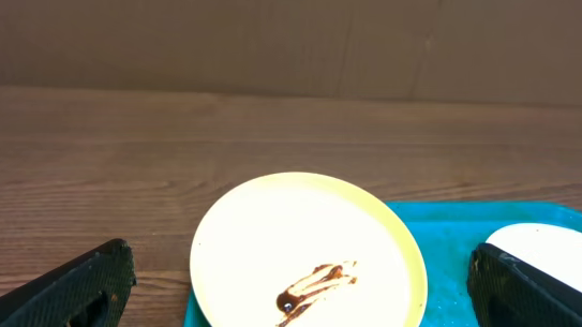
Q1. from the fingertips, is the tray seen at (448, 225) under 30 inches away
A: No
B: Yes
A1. B

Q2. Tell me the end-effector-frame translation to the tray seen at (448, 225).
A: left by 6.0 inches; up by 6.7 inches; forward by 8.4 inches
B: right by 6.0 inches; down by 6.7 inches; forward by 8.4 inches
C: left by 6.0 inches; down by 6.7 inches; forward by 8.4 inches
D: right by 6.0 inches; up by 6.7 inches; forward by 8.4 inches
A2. B

